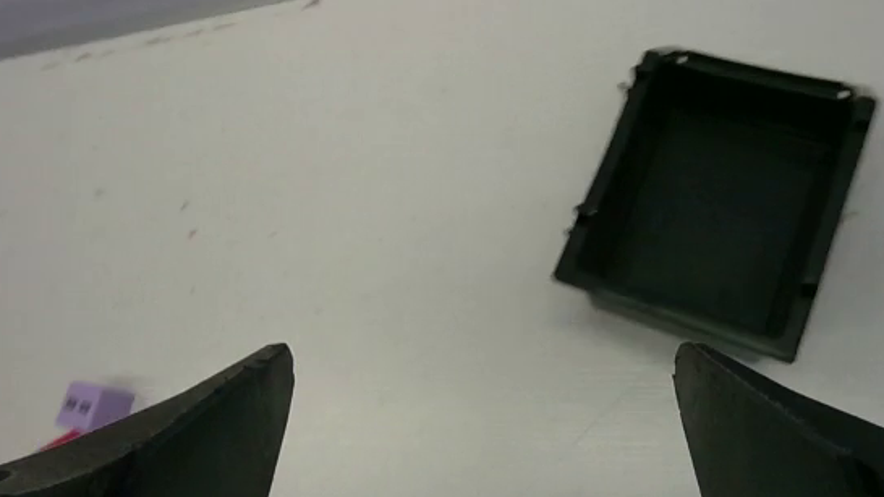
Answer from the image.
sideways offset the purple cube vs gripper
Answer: Compared with the fingertips, the purple cube sits off to the side by 0.270 meters to the left.
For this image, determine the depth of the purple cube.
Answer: The purple cube lies at roughly 0.422 meters from the camera.
